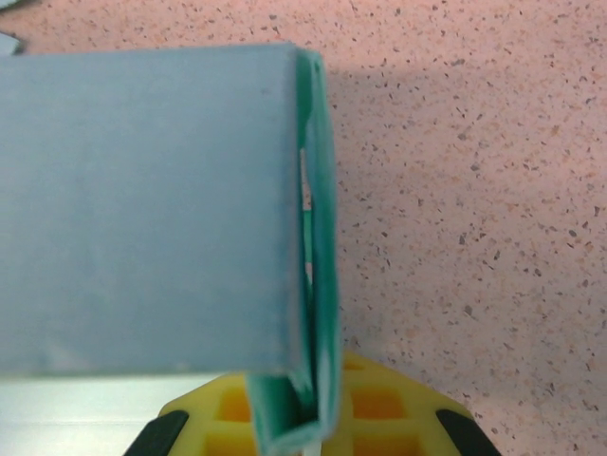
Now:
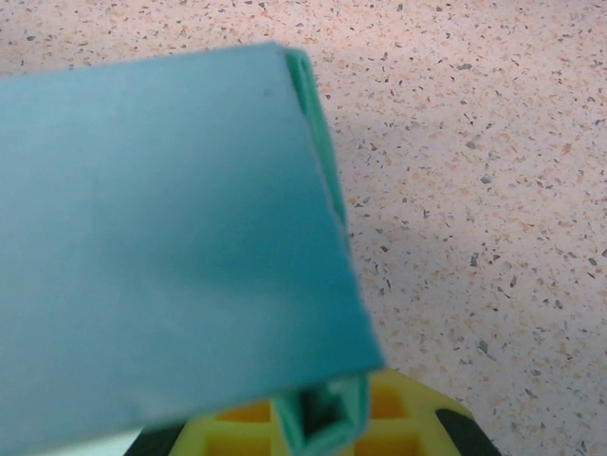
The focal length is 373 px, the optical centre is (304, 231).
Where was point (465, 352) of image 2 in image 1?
[452, 315]
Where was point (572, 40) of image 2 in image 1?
[568, 19]
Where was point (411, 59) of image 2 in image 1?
[408, 61]
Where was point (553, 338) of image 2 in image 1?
[531, 301]
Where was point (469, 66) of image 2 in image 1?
[463, 61]
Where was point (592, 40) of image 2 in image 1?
[589, 16]
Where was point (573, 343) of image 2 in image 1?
[549, 304]
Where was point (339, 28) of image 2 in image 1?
[342, 40]
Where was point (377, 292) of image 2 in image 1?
[378, 270]
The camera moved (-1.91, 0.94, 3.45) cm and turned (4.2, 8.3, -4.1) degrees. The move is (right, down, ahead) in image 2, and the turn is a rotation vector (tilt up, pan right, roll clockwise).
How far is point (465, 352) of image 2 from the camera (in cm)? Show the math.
In image 1: (452, 315)
Lens distortion: small
Corrected for the turn = (452, 315) rotated by (-4.2, -8.3, 4.1) degrees = (388, 348)
Disparity in x = 388 - 465 = -77 px
Pixels from centre = 388 - 304 = 84 px
Depth = (focal length * move right - pixels from centre * move ahead) / disparity = (373 * (-1.91) - 84 * 3.45) / (-77) = (-712.43 - 289.8) / (-77) = -1002.23 / (-77) = 13.0 cm
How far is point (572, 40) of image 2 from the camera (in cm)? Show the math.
In image 1: (568, 19)
Lens distortion: small
Corrected for the turn = (568, 19) rotated by (-4.2, -8.3, 4.1) degrees = (498, 85)
Disparity in x = 498 - 572 = -74 px
Pixels from centre = 498 - 304 = 194 px
Depth = (focal length * move right - pixels from centre * move ahead) / disparity = (373 * (-1.91) - 194 * 3.45) / (-74) = (-712.43 - 669.3) / (-74) = -1381.73 / (-74) = 18.7 cm
